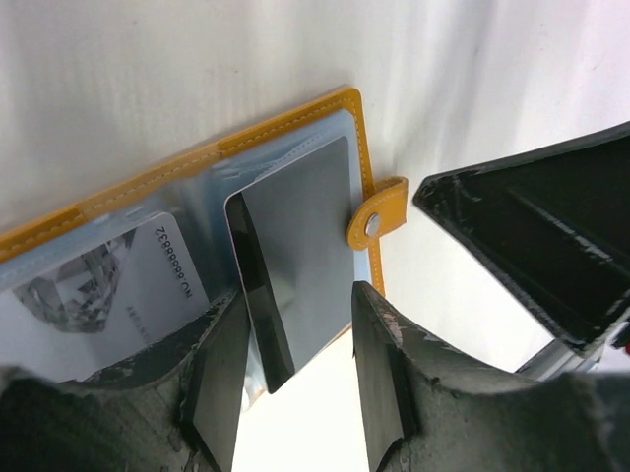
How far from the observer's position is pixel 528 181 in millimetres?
137

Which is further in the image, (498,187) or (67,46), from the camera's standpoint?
(498,187)

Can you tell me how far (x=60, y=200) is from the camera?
10.5 cm

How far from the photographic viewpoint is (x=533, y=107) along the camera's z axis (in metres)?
0.243

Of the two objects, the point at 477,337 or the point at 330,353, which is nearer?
the point at 330,353

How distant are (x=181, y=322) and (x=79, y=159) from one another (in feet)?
0.180

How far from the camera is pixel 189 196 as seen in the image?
0.404 feet

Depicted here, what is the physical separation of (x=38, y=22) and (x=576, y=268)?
5.99 inches

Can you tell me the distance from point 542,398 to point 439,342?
57 mm

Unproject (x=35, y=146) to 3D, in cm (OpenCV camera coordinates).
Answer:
(-6.6, -2.1, 9.9)

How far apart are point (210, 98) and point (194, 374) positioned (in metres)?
0.080

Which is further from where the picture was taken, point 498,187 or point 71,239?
point 498,187

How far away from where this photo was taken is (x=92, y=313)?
11.2cm

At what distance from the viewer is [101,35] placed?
10.1 cm

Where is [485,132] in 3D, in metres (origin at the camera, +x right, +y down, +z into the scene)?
(0.088, -0.053, 0.220)

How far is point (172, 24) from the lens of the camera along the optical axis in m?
0.110

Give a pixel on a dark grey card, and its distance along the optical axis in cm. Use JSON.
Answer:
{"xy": [304, 236], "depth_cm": 14.9}

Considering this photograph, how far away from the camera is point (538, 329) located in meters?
0.367
